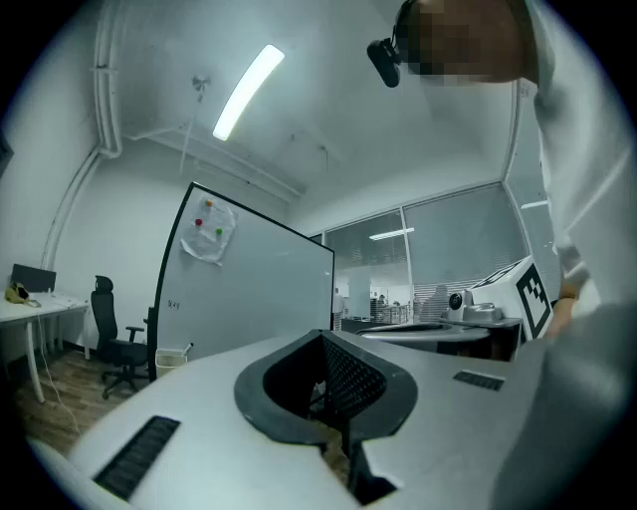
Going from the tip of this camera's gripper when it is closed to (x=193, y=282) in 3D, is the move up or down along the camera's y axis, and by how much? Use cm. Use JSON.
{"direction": "down", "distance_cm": 5.3}

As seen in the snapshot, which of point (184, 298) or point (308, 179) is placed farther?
point (308, 179)

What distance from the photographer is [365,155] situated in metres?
2.199

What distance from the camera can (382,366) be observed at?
0.180 feet

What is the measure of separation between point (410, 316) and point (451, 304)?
5.292 ft

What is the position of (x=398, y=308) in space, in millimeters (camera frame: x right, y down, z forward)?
(888, 562, 1499)

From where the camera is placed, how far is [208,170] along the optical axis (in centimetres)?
212.8

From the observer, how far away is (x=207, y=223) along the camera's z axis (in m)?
0.601

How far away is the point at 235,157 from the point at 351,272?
2.688 meters

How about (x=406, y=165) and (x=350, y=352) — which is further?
(x=406, y=165)

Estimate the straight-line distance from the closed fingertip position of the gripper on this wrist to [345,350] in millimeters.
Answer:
35

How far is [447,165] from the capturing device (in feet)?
4.411

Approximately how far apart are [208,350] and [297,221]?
108.66 inches

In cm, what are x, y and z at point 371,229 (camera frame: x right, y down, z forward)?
(71.9, -37.4, 193.4)

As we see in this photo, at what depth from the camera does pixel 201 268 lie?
56.4 centimetres

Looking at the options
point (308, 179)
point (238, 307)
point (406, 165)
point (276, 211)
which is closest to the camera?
point (238, 307)

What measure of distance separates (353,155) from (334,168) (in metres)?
0.436

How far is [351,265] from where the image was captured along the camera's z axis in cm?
203.3

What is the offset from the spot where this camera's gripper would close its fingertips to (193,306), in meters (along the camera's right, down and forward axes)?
(-0.535, 0.154, 0.404)

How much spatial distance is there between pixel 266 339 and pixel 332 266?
84.5 centimetres

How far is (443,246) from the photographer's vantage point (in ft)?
4.299

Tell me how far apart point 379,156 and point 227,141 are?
2563mm

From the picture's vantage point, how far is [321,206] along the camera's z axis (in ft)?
8.686

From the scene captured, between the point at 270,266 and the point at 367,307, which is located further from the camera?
the point at 367,307

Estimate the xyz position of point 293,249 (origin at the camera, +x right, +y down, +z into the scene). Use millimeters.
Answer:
(-171, -54, 1020)

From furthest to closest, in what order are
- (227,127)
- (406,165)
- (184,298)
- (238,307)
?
(406,165) → (227,127) → (238,307) → (184,298)

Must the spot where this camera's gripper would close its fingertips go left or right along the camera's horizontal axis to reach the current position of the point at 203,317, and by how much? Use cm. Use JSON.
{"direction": "left", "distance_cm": 50.7}
